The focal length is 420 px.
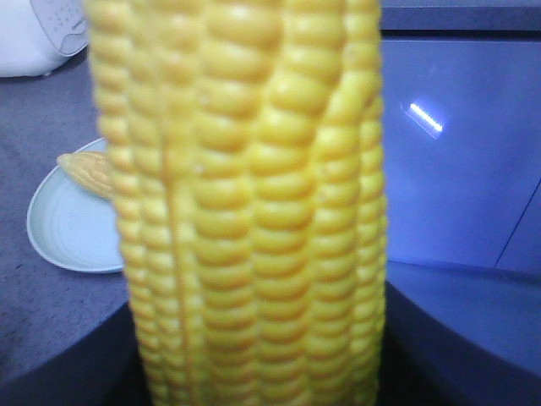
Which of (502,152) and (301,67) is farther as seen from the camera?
(502,152)

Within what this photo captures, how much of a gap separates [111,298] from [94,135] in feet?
0.875

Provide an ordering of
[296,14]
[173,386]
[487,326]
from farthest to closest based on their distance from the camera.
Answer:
[487,326] → [173,386] → [296,14]

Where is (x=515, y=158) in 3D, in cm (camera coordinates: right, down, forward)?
(49.4, -5.4, 82.1)

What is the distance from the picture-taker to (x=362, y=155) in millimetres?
73

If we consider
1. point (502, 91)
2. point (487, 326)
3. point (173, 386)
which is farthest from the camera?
point (487, 326)

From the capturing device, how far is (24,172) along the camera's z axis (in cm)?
52.1

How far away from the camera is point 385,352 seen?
0.087 m

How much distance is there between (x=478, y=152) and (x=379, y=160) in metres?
0.851

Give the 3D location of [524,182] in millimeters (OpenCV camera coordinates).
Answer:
(531, -8, 850)

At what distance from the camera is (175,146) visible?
67 mm

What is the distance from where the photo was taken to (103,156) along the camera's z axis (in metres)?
0.539

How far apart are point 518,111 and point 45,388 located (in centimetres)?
86.5

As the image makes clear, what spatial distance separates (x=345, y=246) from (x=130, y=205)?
0.128 feet

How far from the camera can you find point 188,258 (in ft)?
0.235

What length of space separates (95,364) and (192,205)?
1.33 inches

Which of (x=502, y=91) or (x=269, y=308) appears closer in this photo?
(x=269, y=308)

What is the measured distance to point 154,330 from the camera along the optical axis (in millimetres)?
79

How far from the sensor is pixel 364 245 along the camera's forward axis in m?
0.078

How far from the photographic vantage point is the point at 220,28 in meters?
0.060

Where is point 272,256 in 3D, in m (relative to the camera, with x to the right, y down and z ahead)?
(0.002, 0.012, 0.070)

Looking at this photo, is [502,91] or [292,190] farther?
[502,91]
